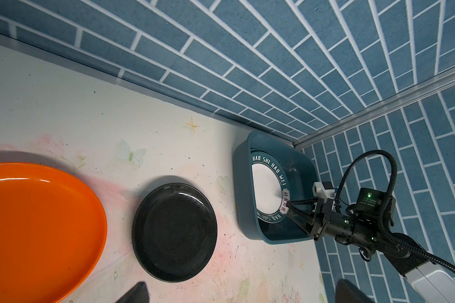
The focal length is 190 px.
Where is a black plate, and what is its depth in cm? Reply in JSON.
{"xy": [173, 230], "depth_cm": 32.3}
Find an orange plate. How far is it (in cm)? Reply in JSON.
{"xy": [41, 220], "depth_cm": 22.0}
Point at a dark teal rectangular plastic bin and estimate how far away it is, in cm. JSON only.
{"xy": [253, 226], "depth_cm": 38.4}
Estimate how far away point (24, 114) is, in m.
0.23
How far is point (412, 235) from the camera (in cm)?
54.7
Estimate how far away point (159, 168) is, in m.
0.34
